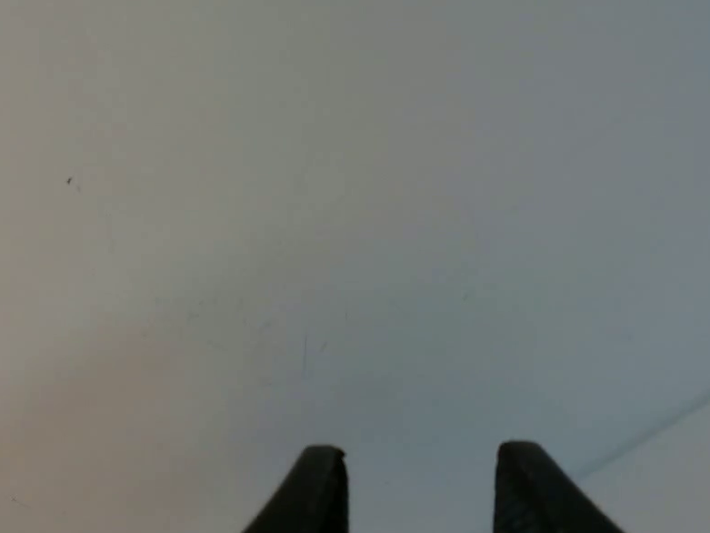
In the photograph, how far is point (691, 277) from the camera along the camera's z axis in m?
0.548

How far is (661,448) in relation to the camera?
1.876 feet

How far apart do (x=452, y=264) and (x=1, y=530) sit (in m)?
0.406

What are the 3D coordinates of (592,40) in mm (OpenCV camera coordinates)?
(146, -139, 508)

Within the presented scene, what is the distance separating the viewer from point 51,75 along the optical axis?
0.535m

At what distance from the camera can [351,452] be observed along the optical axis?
61.1 centimetres

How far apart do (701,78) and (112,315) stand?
0.421m

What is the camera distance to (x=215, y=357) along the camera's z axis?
1.958 ft

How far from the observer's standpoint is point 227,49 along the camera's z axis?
1.720 feet

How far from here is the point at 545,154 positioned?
1.745 feet

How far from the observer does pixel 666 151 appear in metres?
0.523

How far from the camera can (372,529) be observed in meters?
0.628

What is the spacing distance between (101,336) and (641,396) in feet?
1.266

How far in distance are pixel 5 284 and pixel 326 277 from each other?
0.222m

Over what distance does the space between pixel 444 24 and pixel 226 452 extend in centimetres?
34.3

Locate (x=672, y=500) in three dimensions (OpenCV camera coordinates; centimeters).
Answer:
(20.3, 15.0, 51.7)

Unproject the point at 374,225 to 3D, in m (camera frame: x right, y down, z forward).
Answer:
(0.013, -0.028, 0.560)

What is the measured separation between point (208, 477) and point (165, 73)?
29.6 centimetres
